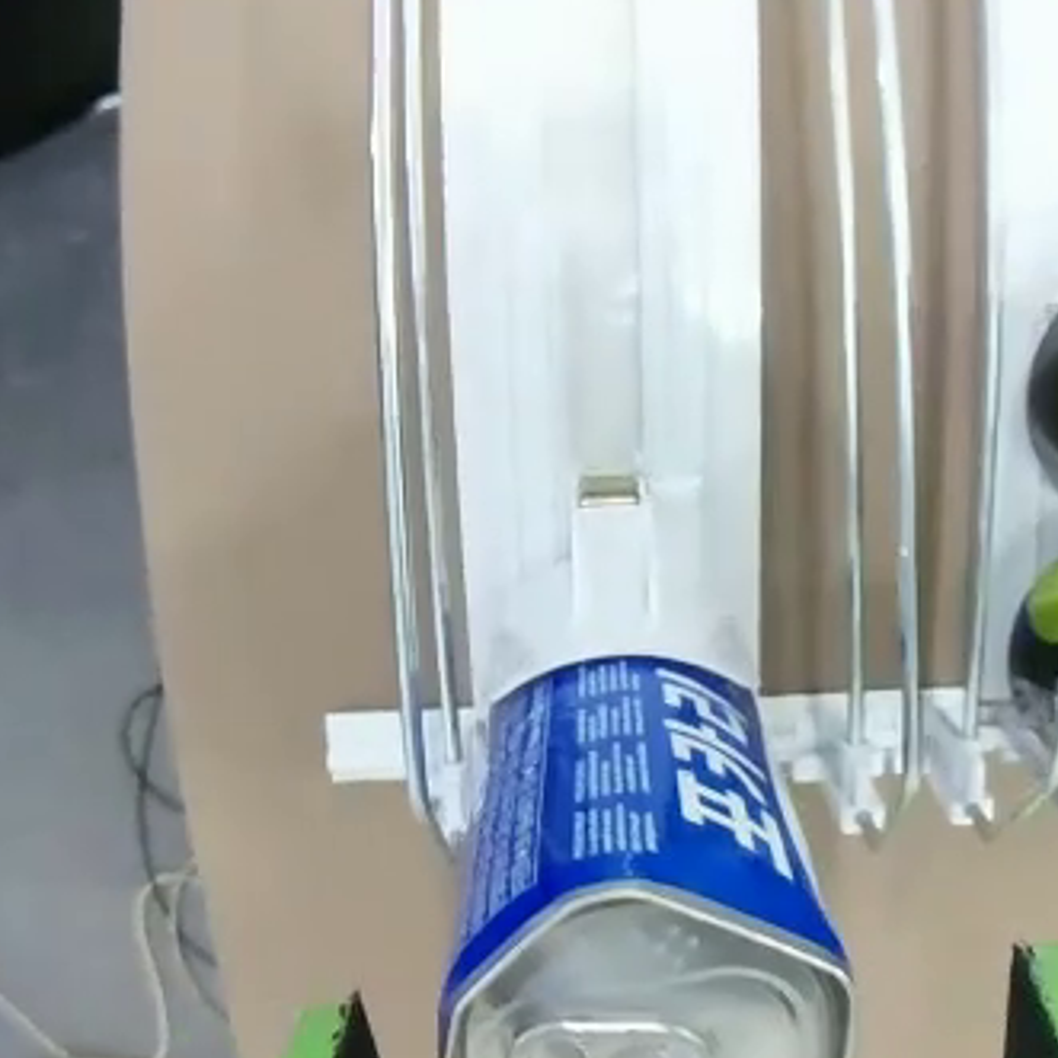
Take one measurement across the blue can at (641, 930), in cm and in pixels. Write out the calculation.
Real size ≈ 4.6 cm
Edges: (466, 904), (845, 962)
Size in the image = √((845 - 466)² + (962 - 904)²) = 383 px
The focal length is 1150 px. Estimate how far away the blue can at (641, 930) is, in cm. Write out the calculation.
Depth = focal length × real size / size in the image = 1150 × 4.6 / 383 = 13.8 cm
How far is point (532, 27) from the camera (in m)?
0.213
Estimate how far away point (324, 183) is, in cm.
22.5
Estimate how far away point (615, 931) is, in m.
0.125
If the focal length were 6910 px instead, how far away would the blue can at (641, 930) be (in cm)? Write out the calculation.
Depth = focal length × real size / size in the image = 6910 × 4.6 / 383 = 83.0 cm
